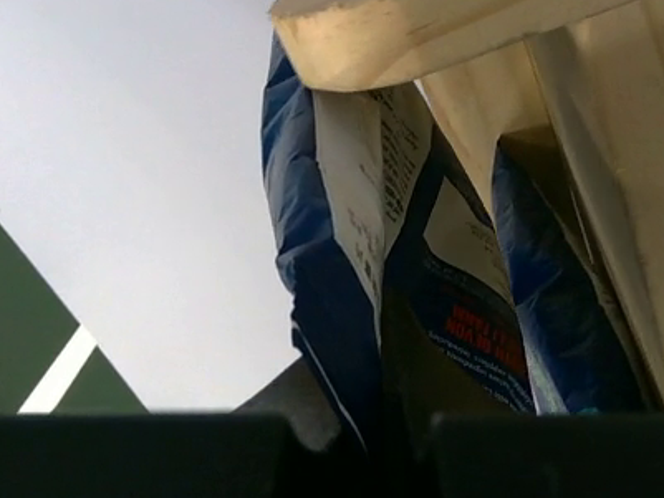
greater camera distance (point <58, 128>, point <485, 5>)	point <58, 128>
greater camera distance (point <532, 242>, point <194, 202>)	point <194, 202>
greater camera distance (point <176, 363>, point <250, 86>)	point <176, 363>
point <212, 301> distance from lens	66.6 cm
